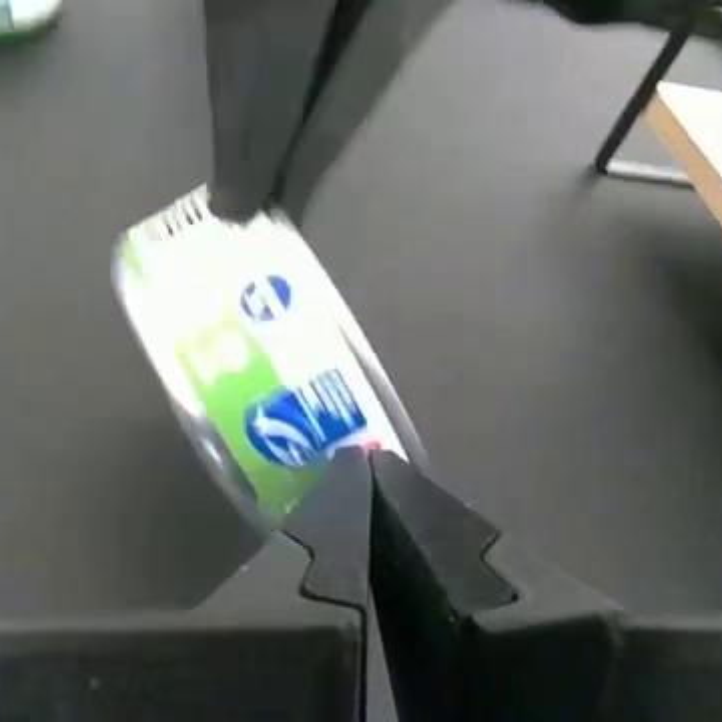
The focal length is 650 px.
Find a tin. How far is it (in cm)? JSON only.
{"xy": [255, 347], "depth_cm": 11.5}
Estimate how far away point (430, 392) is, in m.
0.213
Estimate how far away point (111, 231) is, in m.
0.222
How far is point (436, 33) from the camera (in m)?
0.378
